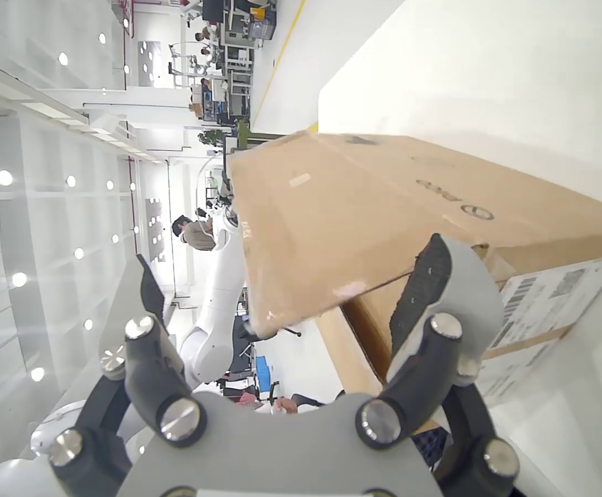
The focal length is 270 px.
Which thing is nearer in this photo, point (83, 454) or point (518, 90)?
point (83, 454)

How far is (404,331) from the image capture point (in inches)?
3.31

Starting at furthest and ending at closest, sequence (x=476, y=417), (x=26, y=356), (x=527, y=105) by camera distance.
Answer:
(x=26, y=356) → (x=527, y=105) → (x=476, y=417)

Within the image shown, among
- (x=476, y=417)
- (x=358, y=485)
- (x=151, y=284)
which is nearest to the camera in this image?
(x=358, y=485)

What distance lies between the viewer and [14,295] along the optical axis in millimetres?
3531

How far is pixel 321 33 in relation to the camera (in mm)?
2179

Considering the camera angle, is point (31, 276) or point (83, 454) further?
point (31, 276)

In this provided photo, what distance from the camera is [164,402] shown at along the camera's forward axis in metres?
0.06

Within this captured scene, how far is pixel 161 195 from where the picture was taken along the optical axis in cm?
653.4

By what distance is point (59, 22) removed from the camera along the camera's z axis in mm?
3589

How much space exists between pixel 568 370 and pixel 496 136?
0.23 m

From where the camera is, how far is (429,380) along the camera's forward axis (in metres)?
0.06

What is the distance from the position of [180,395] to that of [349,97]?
0.61m

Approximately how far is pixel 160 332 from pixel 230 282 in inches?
19.48

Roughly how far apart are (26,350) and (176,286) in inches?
125.11

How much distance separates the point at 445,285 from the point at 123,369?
0.319ft

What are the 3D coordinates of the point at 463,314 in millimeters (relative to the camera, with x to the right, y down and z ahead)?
(46, 19, 76)

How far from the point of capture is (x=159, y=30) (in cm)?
519.2

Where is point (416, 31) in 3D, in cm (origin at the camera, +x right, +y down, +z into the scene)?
(16.2, -30.4, 34.4)

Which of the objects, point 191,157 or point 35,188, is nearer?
point 35,188

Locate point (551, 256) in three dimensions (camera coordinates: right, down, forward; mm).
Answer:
(134, 4, 137)

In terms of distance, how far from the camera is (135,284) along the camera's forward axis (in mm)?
96

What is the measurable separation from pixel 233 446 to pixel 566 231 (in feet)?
0.63
